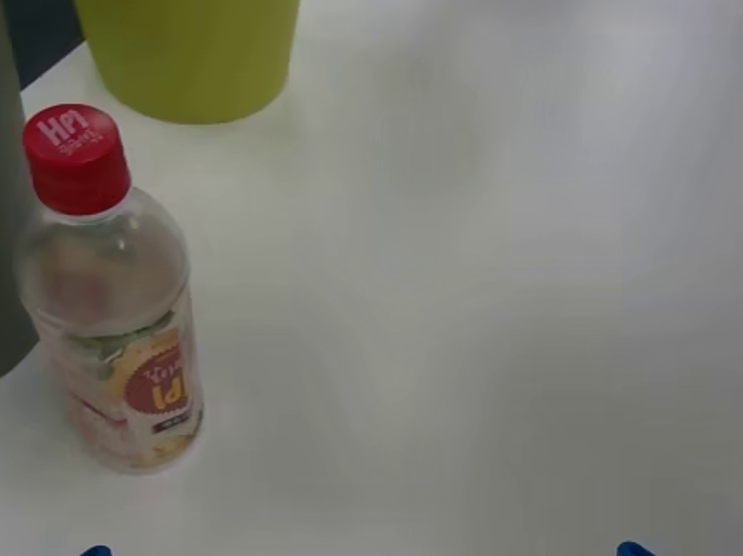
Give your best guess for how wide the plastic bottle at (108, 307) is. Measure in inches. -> 2.4 inches
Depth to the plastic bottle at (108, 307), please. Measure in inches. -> 10.0 inches
